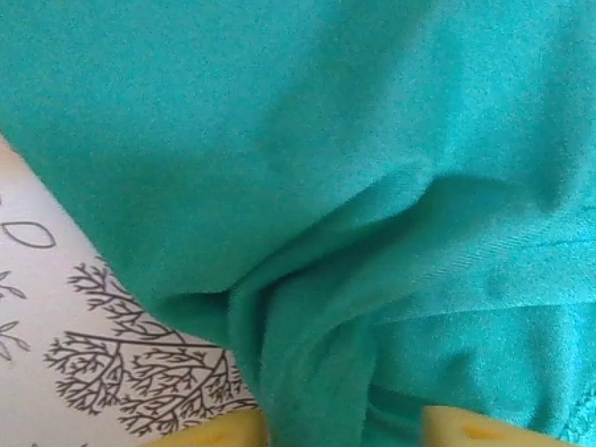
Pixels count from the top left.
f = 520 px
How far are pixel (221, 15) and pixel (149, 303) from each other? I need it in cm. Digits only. 5.5
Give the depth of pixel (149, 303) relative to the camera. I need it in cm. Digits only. 9.9
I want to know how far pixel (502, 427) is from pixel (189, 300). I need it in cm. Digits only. 5.8
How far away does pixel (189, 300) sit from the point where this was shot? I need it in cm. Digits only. 9.7
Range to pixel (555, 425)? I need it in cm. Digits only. 10.5
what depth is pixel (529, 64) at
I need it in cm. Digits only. 9.5
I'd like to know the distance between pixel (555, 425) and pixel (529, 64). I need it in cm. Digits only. 7.5
